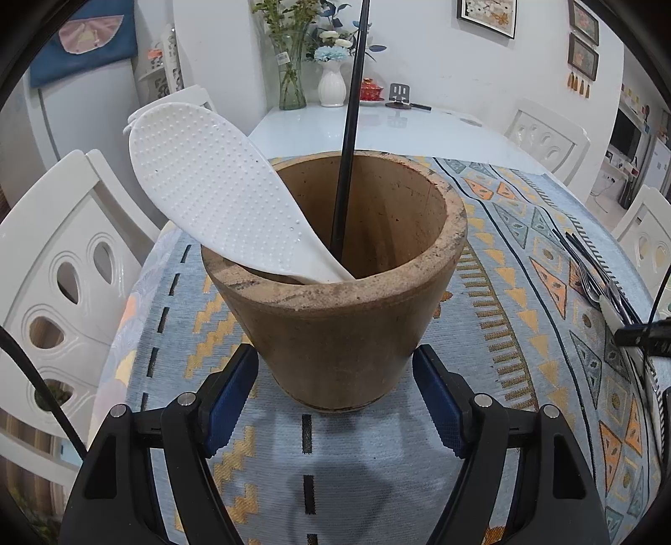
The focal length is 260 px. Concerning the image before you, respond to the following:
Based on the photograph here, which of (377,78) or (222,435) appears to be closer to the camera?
(222,435)

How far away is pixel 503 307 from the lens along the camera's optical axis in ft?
0.640

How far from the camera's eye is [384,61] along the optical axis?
2.168 ft

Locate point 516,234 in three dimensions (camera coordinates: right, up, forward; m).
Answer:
(0.228, 0.057, 0.262)

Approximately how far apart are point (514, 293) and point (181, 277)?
32.4 cm

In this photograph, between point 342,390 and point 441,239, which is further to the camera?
point 342,390

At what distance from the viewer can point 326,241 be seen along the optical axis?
5.60 inches

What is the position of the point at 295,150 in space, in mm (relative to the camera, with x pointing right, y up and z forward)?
(-74, 247, 443)

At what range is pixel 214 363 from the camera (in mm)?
171

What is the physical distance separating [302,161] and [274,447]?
0.162 m

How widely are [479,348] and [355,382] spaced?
4.91 inches

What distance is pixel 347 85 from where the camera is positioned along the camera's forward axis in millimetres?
714

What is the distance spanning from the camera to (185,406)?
2.58 inches

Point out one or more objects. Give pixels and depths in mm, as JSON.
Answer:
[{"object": "white rice paddle", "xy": [210, 198], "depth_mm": 73}, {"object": "brown clay pot", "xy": [336, 301], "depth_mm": 60}, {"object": "black chopstick", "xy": [349, 138], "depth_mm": 107}]

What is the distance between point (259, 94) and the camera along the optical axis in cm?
62.7

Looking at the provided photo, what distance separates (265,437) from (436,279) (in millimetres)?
141

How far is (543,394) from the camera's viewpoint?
0.140m

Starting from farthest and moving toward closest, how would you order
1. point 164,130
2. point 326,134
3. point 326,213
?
1. point 326,134
2. point 326,213
3. point 164,130
